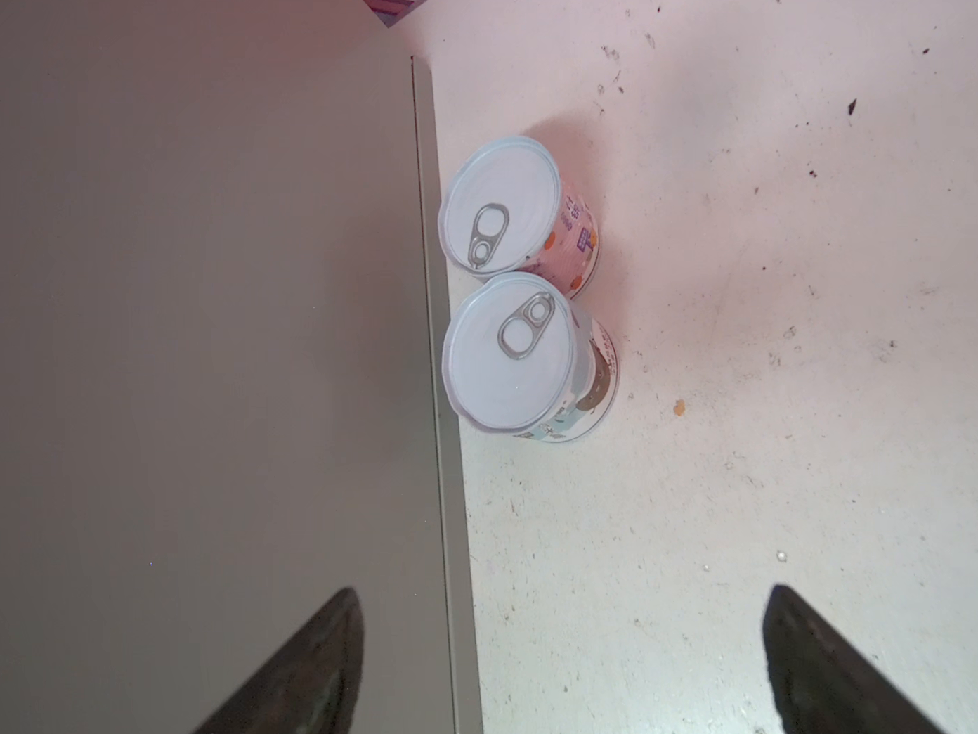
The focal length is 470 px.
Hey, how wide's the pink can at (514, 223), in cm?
Approx. 8.6 centimetres.
